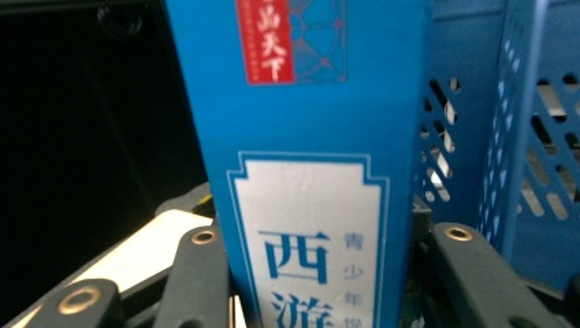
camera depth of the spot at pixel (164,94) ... 139 cm
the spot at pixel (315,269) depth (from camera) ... 6 cm
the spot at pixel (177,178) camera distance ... 154 cm
